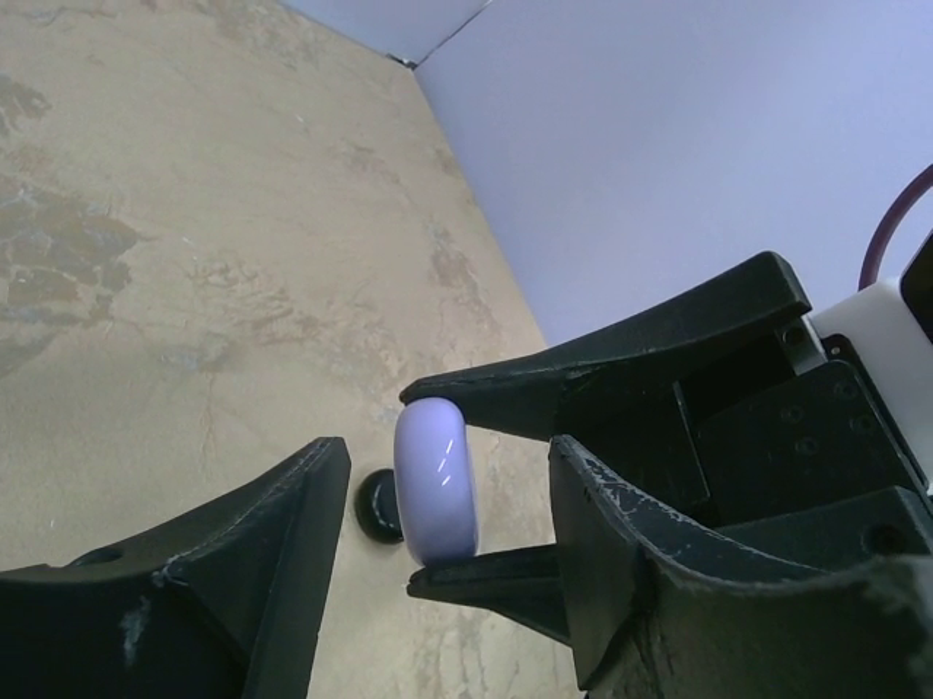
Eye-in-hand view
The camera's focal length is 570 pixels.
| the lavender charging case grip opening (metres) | 0.02 |
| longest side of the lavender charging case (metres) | 0.04 |
